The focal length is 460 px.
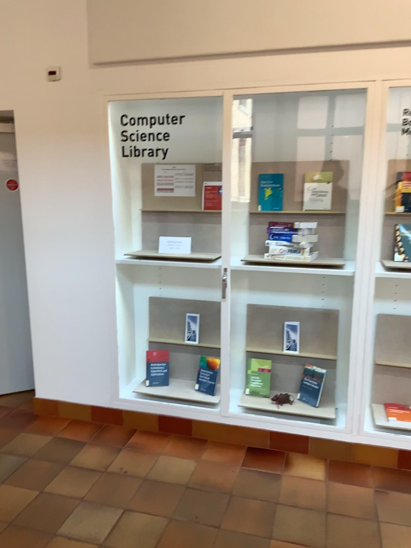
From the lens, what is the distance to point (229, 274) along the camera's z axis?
3119 mm

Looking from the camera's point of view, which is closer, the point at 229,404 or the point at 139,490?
the point at 139,490

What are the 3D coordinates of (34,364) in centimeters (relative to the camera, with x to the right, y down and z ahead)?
(-123, 69, 329)

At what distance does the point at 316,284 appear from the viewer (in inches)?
118

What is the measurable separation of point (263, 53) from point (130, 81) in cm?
79

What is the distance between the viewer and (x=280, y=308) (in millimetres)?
3096

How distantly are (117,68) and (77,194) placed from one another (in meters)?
0.81

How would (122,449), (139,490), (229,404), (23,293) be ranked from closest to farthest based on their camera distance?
(139,490) → (122,449) → (229,404) → (23,293)

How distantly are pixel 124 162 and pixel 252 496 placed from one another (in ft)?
7.24

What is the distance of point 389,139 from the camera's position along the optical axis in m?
2.70

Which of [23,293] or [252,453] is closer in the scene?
[252,453]

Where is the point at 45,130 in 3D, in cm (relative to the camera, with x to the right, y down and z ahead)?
(-102, -88, 291)

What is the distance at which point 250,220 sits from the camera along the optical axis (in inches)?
119

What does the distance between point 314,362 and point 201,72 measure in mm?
1944

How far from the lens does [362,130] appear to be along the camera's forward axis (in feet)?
8.98

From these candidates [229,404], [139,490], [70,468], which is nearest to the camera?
[139,490]

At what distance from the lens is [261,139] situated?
9.61ft

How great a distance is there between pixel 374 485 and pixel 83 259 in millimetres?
2181

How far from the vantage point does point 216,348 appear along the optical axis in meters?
3.22

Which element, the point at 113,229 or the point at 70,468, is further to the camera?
the point at 113,229

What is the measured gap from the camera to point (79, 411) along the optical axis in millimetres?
3213

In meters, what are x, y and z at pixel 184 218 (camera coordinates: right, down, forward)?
(-0.14, -0.34, 3.13)

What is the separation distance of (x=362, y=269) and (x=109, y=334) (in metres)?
1.65
